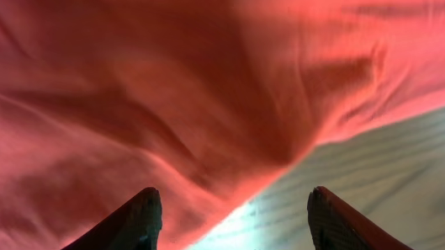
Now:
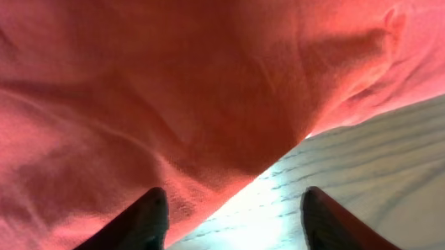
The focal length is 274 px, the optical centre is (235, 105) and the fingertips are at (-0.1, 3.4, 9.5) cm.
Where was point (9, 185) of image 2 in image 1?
[11, 197]
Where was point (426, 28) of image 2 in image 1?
[404, 57]
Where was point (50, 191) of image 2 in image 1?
[58, 203]
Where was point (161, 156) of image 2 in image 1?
[172, 168]
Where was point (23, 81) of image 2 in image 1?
[33, 90]
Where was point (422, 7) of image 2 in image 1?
[402, 40]
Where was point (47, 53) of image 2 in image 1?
[59, 63]
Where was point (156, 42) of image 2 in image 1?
[169, 60]
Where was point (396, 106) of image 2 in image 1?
[378, 124]
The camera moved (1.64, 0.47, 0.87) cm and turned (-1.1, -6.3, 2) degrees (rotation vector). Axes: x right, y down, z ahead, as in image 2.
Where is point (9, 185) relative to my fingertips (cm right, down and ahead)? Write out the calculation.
In image 1: (11, 197)
Lens distortion: small
Corrected for the turn = (11, 197) rotated by (1.1, 6.3, -2) degrees = (61, 191)
Disparity in x = 61 - 9 = 52 px
Pixels from centre = 61 - 235 = -174 px
Depth = (focal length * move right - pixels from centre * move ahead) / disparity = (274 * 1.64 - (-174) * 0.87) / 52 = (449.36 - (-151.38)) / 52 = 600.74 / 52 = 11.6 cm
Right of the camera = (x - centre x) * depth / focal length = (9 - 235) * 11.6 / 274 = -9.6 cm
Down from the camera = (y - centre y) * depth / focal length = (185 - 105) * 11.6 / 274 = 3.4 cm
Offset = (right, down, depth) - fingertips = (-9.6, 3.4, 11.6) - (-0.1, 3.4, 9.5) = (-9.5, 0.0, 2.1) cm
Would the fingertips close on that exact spot? no
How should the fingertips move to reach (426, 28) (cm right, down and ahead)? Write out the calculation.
In image 1: (404, 57)
Lens distortion: small, but there's too little parallax to triangulate reliably
Estimated depth ~ 13.2 cm
Right of the camera = (x - centre x) * depth / focal length = (426 - 235) * 13.2 / 274 = 9.2 cm
Down from the camera = (y - centre y) * depth / focal length = (28 - 105) * 13.2 / 274 = -3.7 cm
Offset = (right, down, depth) - fingertips = (9.2, -3.7, 13.2) - (-0.1, 3.4, 9.5) = (9.3, -7.1, 3.7) cm
Would the fingertips close on that exact spot? no
